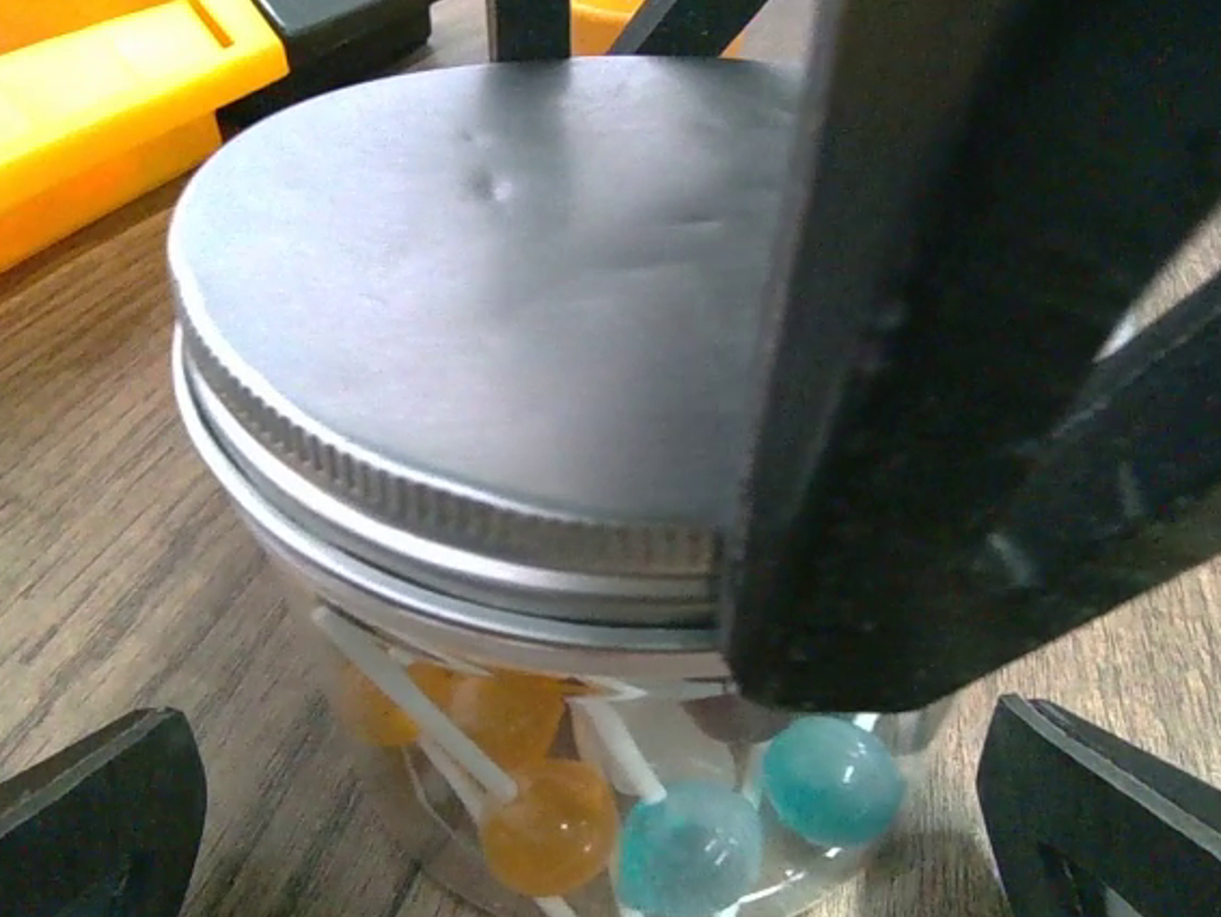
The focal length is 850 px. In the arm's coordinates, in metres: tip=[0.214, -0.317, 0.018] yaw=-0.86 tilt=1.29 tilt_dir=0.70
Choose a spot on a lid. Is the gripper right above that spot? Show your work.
Lid: at (467, 290)
Spot straight below the gripper: (594, 751)
Offset right in the picture ≈ -0.010 m
Offset up in the picture ≈ 0.006 m
Picture right, in the arm's axes = (cos(yaw), sin(yaw)) = (cos(-0.86), sin(-0.86)) = (0.652, -0.758)
Picture up, in the arm's axes = (-sin(yaw), cos(yaw)) = (0.758, 0.652)
Move = offset right × picture right + offset up × picture up = -0.010 × (0.652, -0.758) + 0.006 × (0.758, 0.652) = (-0.002, 0.011) m
Target = tip + move = (0.214, -0.317) + (-0.002, 0.011) = (0.212, -0.306) m
Distance to move = √((-0.002)² + 0.011²) = 0.011 m
Lined up (within 0.02 m)? 0.011 < 0.02, so yes
